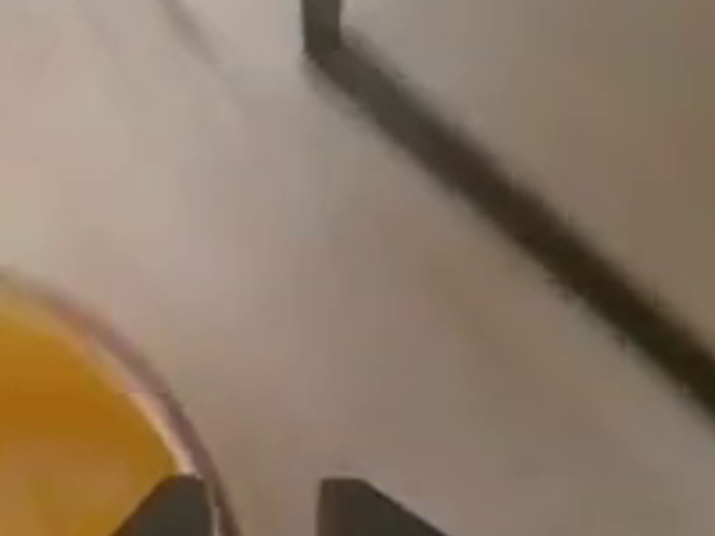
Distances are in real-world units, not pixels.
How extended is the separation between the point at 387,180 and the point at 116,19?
0.215ft

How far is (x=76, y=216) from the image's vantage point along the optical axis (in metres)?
0.232

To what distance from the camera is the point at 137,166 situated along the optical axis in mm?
235

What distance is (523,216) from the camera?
23.6 cm

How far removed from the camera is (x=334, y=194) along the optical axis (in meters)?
0.235

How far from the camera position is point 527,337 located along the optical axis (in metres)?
0.232

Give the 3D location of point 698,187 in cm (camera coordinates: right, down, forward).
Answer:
(6.4, -1.5, 23.8)

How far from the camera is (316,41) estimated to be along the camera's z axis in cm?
24.0

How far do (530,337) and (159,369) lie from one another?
0.073 m

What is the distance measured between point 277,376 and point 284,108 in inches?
2.14

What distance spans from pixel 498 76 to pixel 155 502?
0.164 m

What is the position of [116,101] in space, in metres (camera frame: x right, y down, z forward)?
(-0.050, -0.034, 0.237)

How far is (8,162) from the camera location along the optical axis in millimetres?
234

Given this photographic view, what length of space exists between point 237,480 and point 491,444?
0.162 ft

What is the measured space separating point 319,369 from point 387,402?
0.048 ft

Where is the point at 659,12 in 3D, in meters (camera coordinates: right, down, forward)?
(0.058, -0.050, 0.244)

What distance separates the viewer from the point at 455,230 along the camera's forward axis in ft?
0.771

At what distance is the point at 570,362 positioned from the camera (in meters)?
0.232
